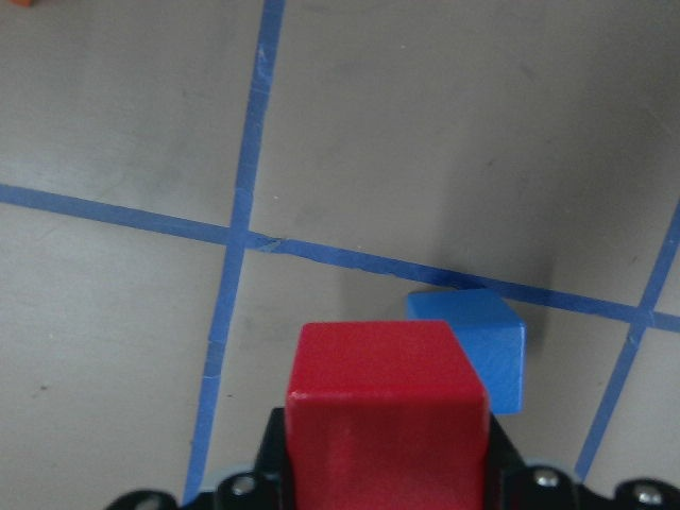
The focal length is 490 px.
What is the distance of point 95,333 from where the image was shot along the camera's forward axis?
0.275 metres

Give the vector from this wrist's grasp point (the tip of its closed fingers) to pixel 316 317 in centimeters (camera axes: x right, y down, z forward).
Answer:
(-2.6, -2.3, 11.8)

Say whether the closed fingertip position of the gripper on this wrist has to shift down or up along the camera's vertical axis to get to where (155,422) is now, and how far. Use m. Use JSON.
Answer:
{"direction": "down", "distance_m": 0.041}

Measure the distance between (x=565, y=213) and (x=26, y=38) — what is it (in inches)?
11.29

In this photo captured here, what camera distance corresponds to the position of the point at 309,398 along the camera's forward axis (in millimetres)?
118

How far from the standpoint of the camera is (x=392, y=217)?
26.5 centimetres

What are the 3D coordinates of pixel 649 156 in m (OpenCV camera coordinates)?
(0.164, -0.052, 0.263)

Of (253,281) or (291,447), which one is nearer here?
(291,447)

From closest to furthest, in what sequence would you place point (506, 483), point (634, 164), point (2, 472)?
1. point (506, 483)
2. point (634, 164)
3. point (2, 472)

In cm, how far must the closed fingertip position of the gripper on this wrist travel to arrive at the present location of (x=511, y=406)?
10.7

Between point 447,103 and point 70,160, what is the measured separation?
7.64 inches

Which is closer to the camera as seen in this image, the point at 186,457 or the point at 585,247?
the point at 585,247

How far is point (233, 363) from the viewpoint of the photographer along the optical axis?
0.284m

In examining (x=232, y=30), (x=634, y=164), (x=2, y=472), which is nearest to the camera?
(x=232, y=30)

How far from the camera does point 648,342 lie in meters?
0.291

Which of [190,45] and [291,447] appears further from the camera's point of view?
[190,45]

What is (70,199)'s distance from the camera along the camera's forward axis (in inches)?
10.07

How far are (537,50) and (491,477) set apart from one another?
20.8cm

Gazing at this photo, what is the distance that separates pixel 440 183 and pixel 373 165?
1.46 inches

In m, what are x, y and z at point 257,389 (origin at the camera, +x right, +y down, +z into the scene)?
(-0.049, 0.078, 0.288)

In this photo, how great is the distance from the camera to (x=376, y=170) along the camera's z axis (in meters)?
0.259

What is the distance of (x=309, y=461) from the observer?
0.396 feet

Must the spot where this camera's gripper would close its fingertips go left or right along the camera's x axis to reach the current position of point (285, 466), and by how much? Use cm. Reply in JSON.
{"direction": "left", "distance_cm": 2.6}

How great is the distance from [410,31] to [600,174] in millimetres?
126

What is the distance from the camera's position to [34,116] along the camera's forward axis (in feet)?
0.802

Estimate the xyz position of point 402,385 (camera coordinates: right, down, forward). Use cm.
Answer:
(1.5, 3.2, 12.2)

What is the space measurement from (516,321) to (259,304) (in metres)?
0.135
